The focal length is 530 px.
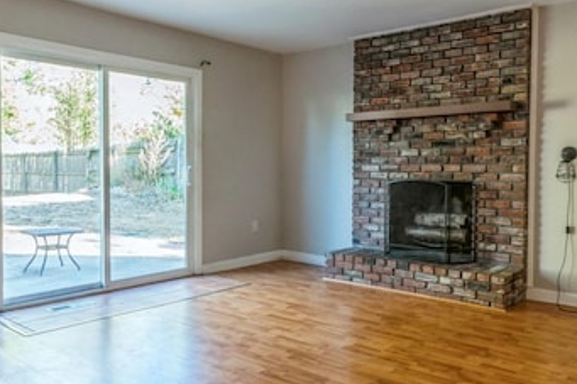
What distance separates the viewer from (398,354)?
3199mm

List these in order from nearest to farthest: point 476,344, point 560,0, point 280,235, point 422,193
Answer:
point 476,344, point 560,0, point 422,193, point 280,235

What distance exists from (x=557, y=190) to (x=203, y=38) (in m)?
3.58

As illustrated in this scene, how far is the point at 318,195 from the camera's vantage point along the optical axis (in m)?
5.97

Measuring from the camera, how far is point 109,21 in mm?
4563

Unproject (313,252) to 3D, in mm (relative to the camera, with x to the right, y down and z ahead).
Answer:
(290, 673, 6068)

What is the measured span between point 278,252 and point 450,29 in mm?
3154

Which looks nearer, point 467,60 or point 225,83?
point 467,60

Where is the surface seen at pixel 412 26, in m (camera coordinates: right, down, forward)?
(1.17, -1.57, 4.92)

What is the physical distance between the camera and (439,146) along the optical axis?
4.85 metres

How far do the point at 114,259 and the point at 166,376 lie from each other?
213 cm

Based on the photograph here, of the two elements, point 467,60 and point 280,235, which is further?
point 280,235

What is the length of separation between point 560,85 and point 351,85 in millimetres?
2088

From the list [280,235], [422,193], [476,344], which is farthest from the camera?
[280,235]

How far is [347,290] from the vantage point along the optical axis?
4.82 metres

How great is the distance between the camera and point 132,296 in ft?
14.9

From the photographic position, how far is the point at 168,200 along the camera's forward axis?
206 inches

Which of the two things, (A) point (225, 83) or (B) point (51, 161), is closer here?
(B) point (51, 161)

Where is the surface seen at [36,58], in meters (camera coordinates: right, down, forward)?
(-1.98, -1.06, 4.17)

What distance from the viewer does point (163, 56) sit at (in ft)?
16.4

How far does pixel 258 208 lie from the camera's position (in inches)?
238

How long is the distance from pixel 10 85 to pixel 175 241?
2065 mm

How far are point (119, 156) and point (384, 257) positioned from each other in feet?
8.40
